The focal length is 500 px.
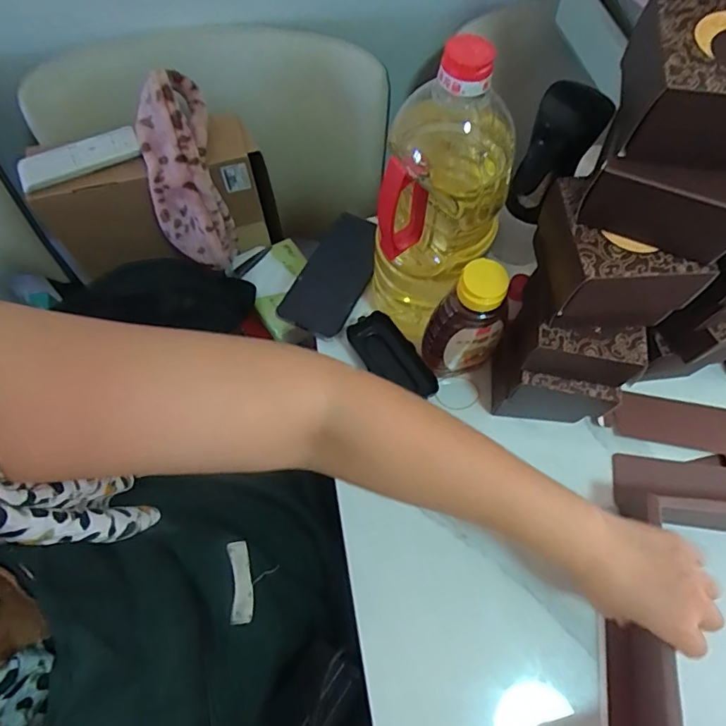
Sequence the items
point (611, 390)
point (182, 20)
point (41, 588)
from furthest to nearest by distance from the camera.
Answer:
point (182, 20) > point (611, 390) > point (41, 588)

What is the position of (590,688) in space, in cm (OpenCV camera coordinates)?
(19.0, 27.2, 41.7)

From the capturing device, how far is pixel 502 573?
1.511 ft

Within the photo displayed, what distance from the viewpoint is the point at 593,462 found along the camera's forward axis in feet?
1.651

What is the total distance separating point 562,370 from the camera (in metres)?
0.424

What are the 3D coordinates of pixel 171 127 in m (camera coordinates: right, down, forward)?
(-0.217, -0.266, 0.566)

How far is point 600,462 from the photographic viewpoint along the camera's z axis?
1.649 ft

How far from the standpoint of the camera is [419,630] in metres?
0.467

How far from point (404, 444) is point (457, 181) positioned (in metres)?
0.205

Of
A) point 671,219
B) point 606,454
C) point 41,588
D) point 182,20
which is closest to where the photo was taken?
point 41,588

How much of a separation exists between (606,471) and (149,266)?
56.7cm

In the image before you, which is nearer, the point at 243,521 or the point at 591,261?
the point at 591,261

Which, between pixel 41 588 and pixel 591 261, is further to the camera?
pixel 591 261

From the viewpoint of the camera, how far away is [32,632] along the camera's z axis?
24.6 cm

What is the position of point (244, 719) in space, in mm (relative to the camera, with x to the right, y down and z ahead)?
(-100, 299, 419)

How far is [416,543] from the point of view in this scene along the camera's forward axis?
0.484m

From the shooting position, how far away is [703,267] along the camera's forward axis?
1.047 feet

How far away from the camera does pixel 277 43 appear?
2.244 ft

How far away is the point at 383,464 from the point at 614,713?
0.299 m

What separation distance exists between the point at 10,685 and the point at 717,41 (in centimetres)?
49.9

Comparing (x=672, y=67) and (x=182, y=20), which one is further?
(x=182, y=20)

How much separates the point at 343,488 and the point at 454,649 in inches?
6.91

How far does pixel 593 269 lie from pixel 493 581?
0.299m
